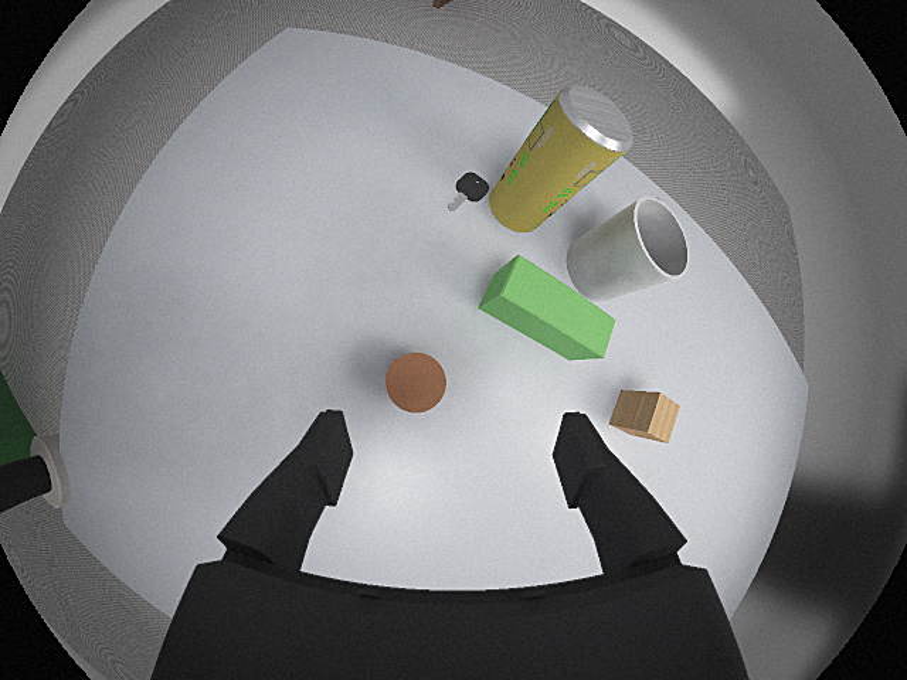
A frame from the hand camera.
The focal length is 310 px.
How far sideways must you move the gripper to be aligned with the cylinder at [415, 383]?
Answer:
left by 2.5cm
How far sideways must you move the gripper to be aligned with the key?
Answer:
right by 1.3cm
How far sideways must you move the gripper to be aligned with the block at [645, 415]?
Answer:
right by 16.3cm
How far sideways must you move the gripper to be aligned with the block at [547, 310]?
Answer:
right by 6.3cm
